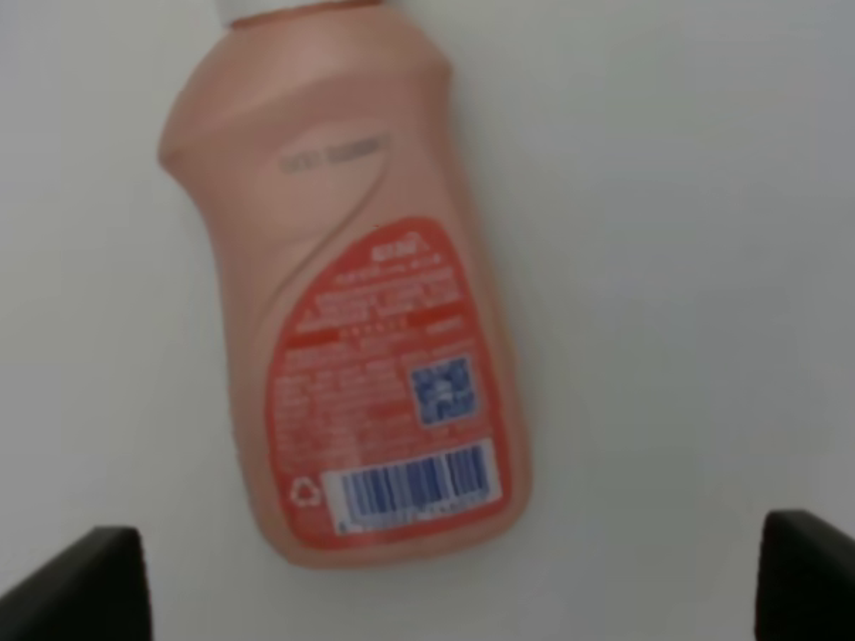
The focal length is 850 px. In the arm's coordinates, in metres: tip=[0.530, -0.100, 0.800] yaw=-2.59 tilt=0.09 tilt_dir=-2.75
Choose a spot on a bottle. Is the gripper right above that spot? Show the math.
Bottle: pixel (360, 326)
Going straight down, the gripper lands at: (428, 438)
Gap right in the image ~ -0.011 m
Gap up in the image ~ 0.021 m
Image right, in the arm's axes = (cos(yaw), sin(yaw)) = (cos(-2.59), sin(-2.59)) = (-0.852, -0.524)
Image up, in the arm's axes = (-sin(yaw), cos(yaw)) = (0.524, -0.852)
Move = gap right * image right + gap up * image up = -0.011 * (-0.852, -0.524) + 0.021 * (0.524, -0.852) = (0.020, -0.012) m
New position = tip + move = (0.530, -0.100) + (0.020, -0.012) = (0.550, -0.112) m
Length of the move = sqrt(0.020**2 + (-0.012)**2) = 0.023 m
Lined up (within 0.02 m)? 0.023 >= 0.02, so no
